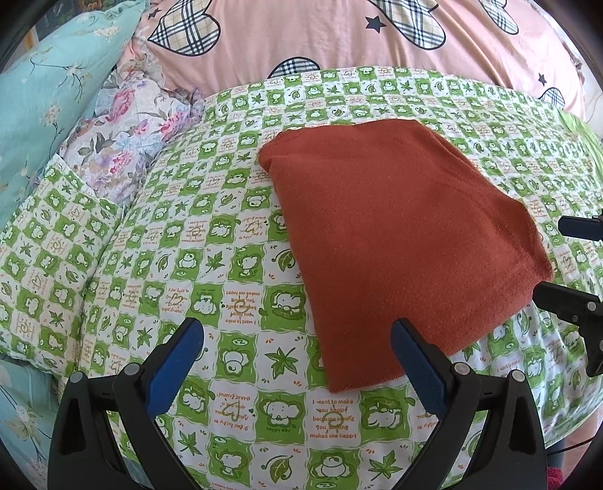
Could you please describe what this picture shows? A rust-coloured cloth item lies on a green-and-white patterned sheet, with floral fabrics to the left, pink fabric with hearts behind, and dark gripper fingers at the edges.
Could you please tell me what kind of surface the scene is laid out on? A bed with a patterned sheet
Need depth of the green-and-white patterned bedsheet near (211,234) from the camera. Maybe 0.269 m.
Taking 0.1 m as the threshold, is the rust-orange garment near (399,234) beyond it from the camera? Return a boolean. True
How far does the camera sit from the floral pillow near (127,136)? The camera is 0.353 m from the floral pillow near (127,136).
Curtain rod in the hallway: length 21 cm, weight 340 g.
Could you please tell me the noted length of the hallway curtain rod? The noted length of the hallway curtain rod is 21 cm.
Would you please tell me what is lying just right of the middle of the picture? It is a rust-coloured piece of cloth, which looks like a folded garment.
